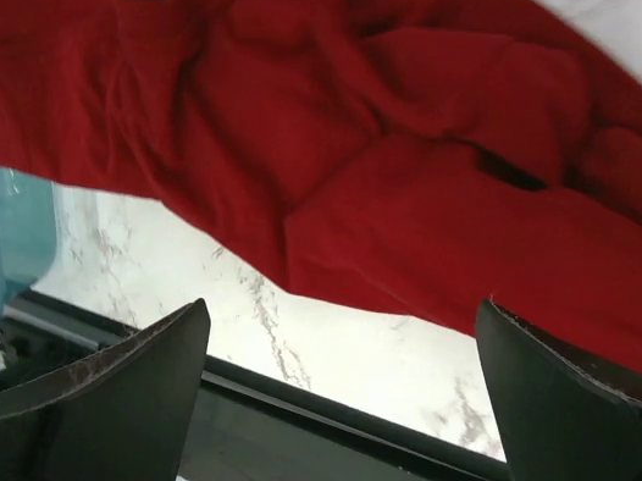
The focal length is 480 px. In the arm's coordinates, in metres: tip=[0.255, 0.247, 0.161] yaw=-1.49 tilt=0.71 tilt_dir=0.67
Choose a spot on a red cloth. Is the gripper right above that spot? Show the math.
Red cloth: at (386, 127)
Where the gripper would land: (428, 238)
Error right in the picture ≈ -0.030 m
Error up in the picture ≈ 0.052 m
Picture right, in the arm's axes = (cos(yaw), sin(yaw)) = (cos(-1.49), sin(-1.49)) = (0.081, -0.997)
Picture up, in the arm's axes = (-sin(yaw), cos(yaw)) = (0.997, 0.081)
Move = error right * picture right + error up * picture up = -0.030 * (0.081, -0.997) + 0.052 * (0.997, 0.081) = (0.049, 0.034) m
New position = tip + move = (0.255, 0.247) + (0.049, 0.034) = (0.304, 0.281) m
Length of the move = sqrt(0.049^2 + 0.034^2) = 0.060 m
Lined up (within 0.02 m)? 0.060 >= 0.02, so no
